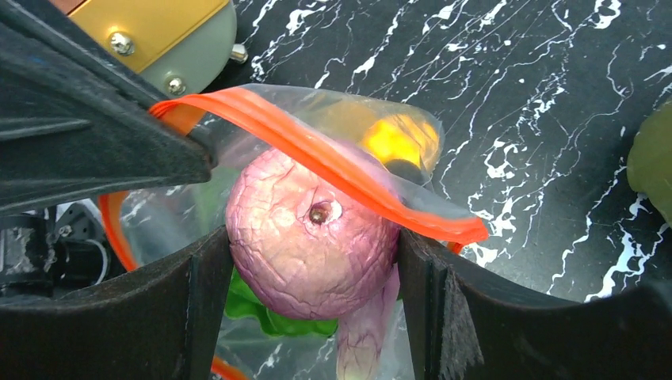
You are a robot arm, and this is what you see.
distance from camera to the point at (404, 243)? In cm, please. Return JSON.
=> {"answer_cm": 13.5}
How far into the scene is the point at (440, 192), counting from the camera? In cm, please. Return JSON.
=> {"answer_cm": 34.7}
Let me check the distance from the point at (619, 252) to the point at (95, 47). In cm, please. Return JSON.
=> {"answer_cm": 38.4}
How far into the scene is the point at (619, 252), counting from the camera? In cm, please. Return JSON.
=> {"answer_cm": 29.5}
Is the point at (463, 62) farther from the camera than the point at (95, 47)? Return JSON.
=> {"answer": true}
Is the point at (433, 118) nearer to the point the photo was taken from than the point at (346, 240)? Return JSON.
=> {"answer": false}
